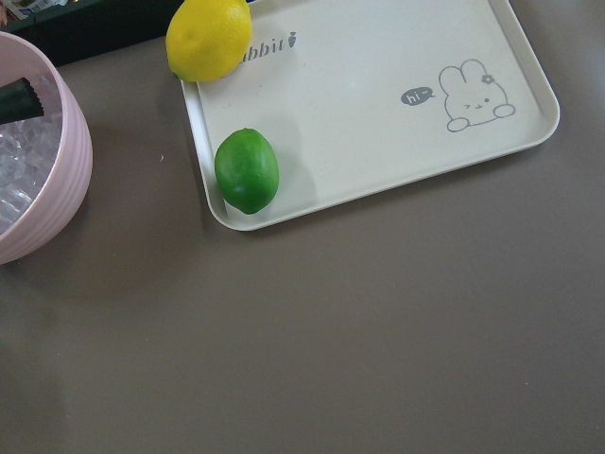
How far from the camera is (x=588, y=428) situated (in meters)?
0.316

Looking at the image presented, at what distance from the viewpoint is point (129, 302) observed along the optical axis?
38.1 centimetres

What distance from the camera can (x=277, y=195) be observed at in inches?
15.17

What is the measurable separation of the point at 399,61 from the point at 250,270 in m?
0.233

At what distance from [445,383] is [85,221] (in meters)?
0.340

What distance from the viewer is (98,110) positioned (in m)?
0.432

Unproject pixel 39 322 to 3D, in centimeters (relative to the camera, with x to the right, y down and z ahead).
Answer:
(-23.2, 8.1, 38.6)

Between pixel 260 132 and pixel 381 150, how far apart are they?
0.111 meters

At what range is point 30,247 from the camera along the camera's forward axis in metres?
0.341

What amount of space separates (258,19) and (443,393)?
14.88 inches

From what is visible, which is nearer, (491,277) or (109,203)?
(491,277)

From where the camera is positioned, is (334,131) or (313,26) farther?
(313,26)

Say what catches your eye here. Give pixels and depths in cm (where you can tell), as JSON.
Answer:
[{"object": "cream tray", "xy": [378, 104], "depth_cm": 39.7}, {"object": "pink bowl", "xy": [38, 180]}, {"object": "lemon", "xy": [209, 40], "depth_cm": 37.4}]

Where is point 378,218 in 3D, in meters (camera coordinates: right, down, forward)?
(0.064, -0.010, 0.373)

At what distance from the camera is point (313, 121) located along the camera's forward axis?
0.400 m

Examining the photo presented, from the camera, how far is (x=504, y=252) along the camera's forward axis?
35.4 cm

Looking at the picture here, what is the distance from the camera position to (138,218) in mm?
399

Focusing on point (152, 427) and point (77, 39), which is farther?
point (77, 39)
